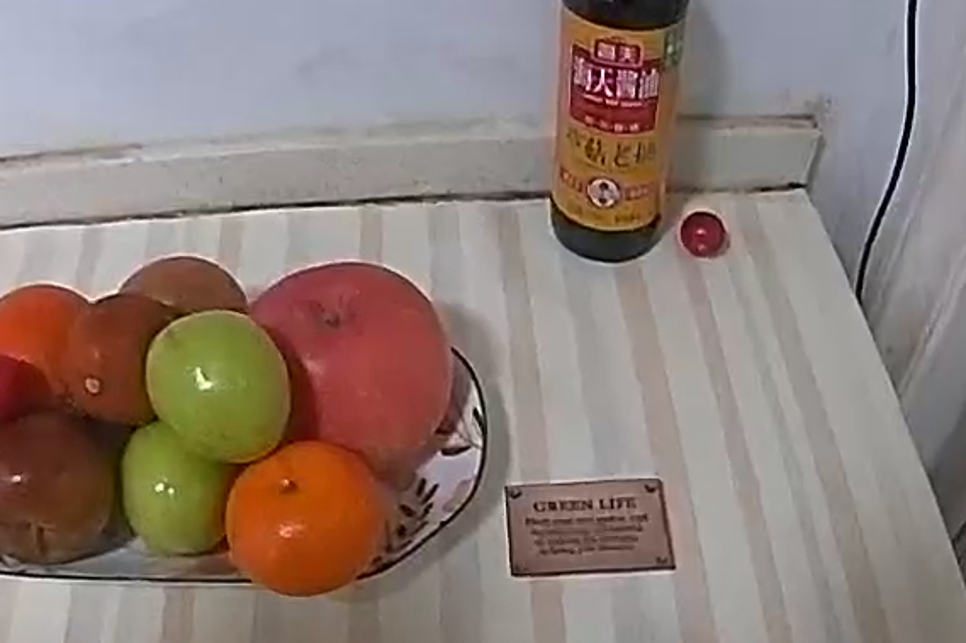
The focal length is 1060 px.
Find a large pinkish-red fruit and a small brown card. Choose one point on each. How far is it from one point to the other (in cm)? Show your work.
Large pinkish-red fruit: at (364, 346), depth ≈ 43.5 cm
Small brown card: at (593, 525), depth ≈ 46.9 cm
Difference in the image plane ≈ 13.1 cm
Depth difference = 46.9 − 43.5 = 3.4 cm
Distance = √(difference in the image plane² + depth difference²) = √(13.1² + 3.4²) = 13.5 cm
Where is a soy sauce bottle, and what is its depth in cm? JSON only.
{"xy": [618, 46], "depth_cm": 47.3}
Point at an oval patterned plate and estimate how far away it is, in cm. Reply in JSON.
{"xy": [466, 445], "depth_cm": 47.4}
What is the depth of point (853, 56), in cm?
55.1
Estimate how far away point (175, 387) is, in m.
0.40
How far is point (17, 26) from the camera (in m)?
0.54
